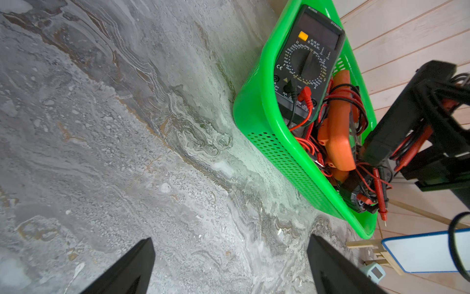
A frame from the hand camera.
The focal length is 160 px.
What lateral offset do the fingertips have to make up to be aligned with the black multimeter (meters)?
Answer: 0.109m to the right.
Ignoring left-right and up-down, how far ahead of the fingers along the gripper's pointing direction is the basket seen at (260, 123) (meters)?
Answer: 0.121m.
What vertical jog, in the tool frame, puts the fingertips in line with the black multimeter (meters)?
Answer: 0.104m up.
i need the depth for the black multimeter
(in meters)
Answer: 0.220m.
